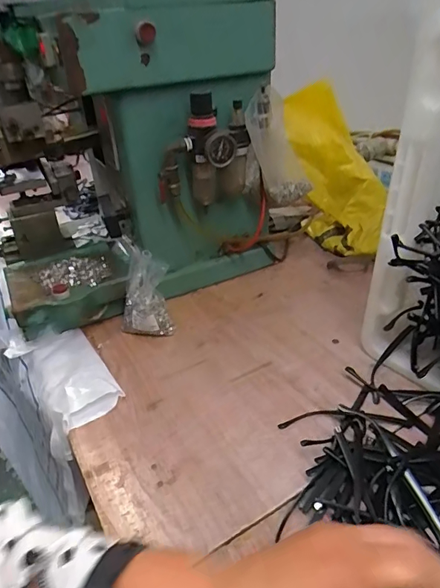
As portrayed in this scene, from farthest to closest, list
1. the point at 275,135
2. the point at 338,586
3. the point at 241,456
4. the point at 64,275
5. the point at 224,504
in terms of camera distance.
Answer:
1. the point at 64,275
2. the point at 275,135
3. the point at 241,456
4. the point at 224,504
5. the point at 338,586

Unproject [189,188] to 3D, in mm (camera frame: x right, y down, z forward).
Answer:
(-43, -147, 609)

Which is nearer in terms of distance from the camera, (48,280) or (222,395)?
(222,395)

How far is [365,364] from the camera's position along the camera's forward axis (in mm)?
549

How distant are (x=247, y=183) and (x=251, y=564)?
517 mm

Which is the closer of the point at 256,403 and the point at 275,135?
the point at 256,403

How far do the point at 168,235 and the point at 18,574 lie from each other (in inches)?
19.24

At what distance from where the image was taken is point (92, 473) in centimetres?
43.8

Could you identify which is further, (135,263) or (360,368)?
(135,263)

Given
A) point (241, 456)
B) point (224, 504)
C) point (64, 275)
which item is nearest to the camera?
point (224, 504)

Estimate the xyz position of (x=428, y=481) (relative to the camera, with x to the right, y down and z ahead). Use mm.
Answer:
(194, 174, 407)

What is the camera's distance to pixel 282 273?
75.0 cm

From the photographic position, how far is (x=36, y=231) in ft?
2.43

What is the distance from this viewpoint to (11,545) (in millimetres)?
266

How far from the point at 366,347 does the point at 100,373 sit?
0.34 metres

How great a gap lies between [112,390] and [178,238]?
0.866 feet

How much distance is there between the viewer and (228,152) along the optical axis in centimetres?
55.8

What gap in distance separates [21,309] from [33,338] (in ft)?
0.16

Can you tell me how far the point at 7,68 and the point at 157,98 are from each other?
201 millimetres

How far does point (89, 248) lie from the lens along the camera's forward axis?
0.74m

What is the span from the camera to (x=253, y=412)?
0.49m

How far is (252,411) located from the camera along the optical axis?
0.49 metres

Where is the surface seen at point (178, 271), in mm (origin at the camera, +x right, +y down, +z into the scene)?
(-67, -36, 701)
